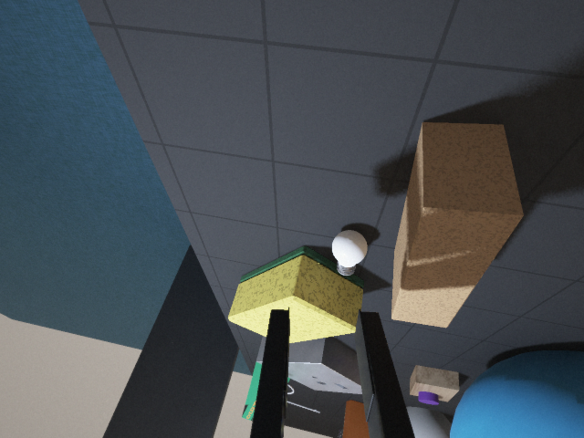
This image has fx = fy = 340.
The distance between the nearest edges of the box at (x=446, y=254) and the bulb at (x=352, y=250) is 1.6 cm.
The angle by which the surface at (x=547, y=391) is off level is 62 degrees.
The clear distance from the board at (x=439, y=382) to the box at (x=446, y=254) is 23.4 cm.
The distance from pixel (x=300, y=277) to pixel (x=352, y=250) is 4.2 cm.
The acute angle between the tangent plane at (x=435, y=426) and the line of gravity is 32 degrees.
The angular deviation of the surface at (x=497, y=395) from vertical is 28 degrees.
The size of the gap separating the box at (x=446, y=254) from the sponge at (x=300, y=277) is 4.2 cm.
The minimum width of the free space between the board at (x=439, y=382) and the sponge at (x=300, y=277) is 17.7 cm.
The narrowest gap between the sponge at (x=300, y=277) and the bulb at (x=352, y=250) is 1.1 cm.
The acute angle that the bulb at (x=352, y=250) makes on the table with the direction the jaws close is 88 degrees.
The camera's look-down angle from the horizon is 35 degrees.
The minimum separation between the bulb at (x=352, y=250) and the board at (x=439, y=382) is 23.3 cm.
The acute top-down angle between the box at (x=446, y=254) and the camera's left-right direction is 83 degrees.
